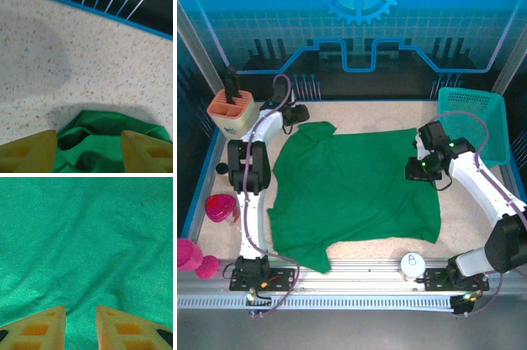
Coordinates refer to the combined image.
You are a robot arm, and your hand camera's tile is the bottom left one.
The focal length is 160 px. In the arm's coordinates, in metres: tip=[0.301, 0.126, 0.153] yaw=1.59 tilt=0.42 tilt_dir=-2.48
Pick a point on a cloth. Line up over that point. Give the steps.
Cloth: pixel (70, 229)
Where the gripper would land: (105, 267)
Gap right in the picture ≈ -0.052 m
Gap up in the picture ≈ 0.054 m
Picture right, in the arm's axes = (cos(yaw), sin(yaw)) = (cos(1.59), sin(1.59)) = (-0.019, 1.000)
Picture up, in the arm's axes = (-sin(yaw), cos(yaw)) = (-1.000, -0.019)
Move = gap right × picture right + gap up × picture up = -0.052 × (-0.019, 1.000) + 0.054 × (-1.000, -0.019) = (-0.053, -0.053) m
Goal = tip + move = (0.301, 0.126) + (-0.053, -0.053) = (0.248, 0.073) m
Length of the move = √((-0.053)² + (-0.053)²) = 0.075 m
Lined up before the move (within 0.02 m)? 0.075 ≥ 0.02, so no
